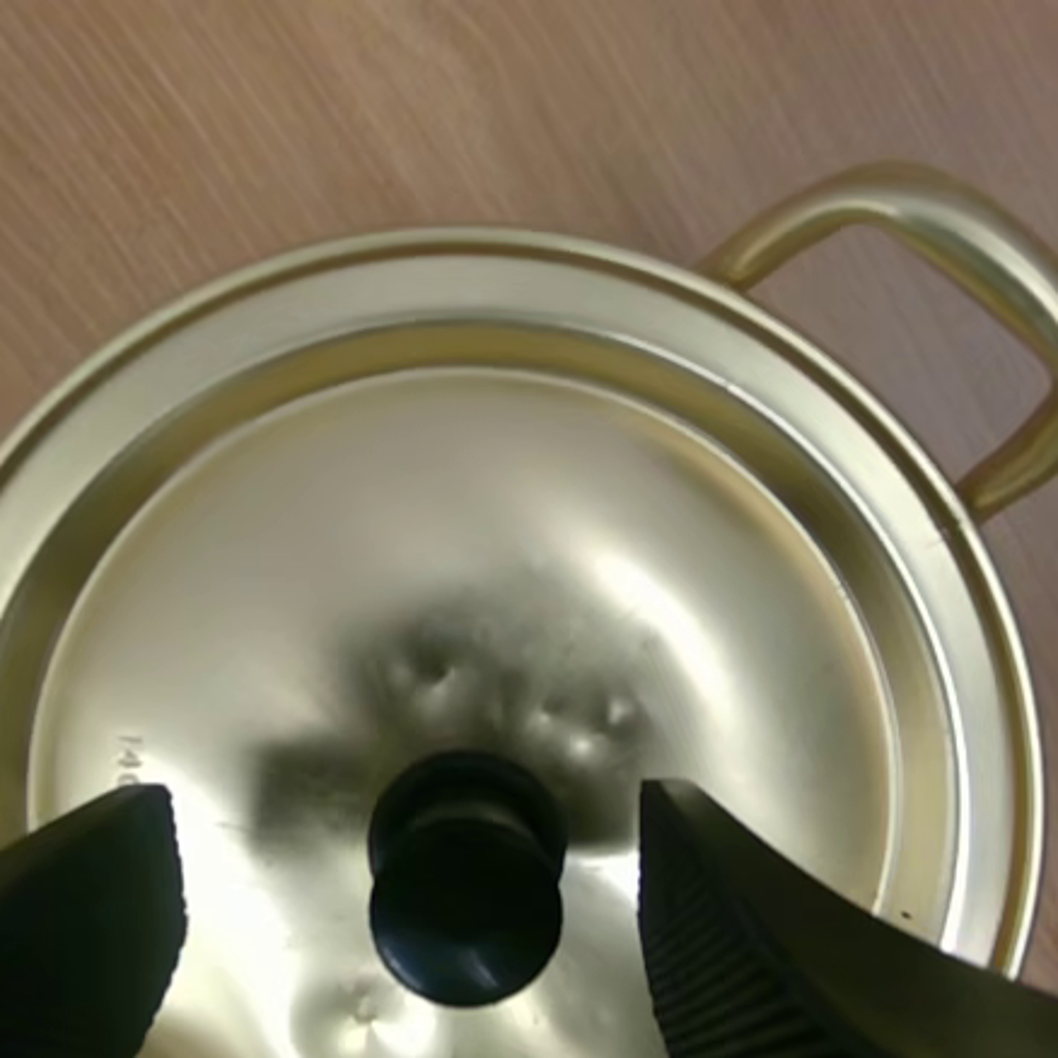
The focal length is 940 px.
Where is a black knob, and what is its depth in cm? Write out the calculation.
Position in the image: (469, 839)
Endpoints: (375, 879), (559, 879)
Apparent size = 559 − 375 = 184 px
Physical size ≈ 2.2 cm
Distance from the camera = focal length × physical size / apparent size = 940 × 2.2 / 184 = 11.2 cm
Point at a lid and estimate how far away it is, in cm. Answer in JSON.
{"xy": [510, 496], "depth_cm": 14.2}
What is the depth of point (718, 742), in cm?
14.3
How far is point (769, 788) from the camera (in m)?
0.14
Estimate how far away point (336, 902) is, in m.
0.14
